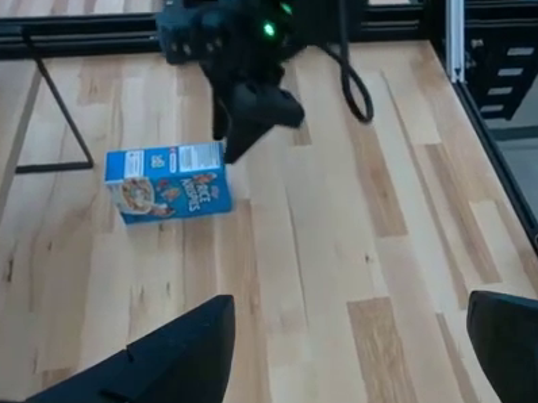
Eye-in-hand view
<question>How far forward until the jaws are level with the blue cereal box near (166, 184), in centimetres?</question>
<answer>35.0 cm</answer>
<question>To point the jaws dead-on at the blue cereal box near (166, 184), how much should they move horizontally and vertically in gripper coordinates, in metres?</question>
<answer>0.162 m to the left and 0.048 m down</answer>
